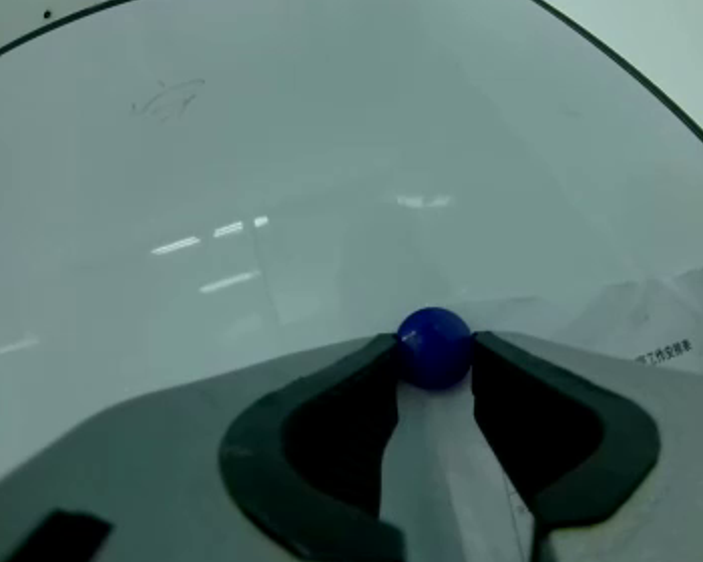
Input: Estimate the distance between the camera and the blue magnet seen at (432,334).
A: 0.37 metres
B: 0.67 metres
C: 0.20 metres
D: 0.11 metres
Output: D
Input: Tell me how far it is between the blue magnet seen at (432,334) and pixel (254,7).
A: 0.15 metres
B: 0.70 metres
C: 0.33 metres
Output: C
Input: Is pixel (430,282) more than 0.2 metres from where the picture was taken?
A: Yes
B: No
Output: B
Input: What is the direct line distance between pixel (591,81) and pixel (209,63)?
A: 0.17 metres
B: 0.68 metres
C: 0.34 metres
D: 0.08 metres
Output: C
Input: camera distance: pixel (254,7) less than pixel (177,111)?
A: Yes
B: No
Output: B
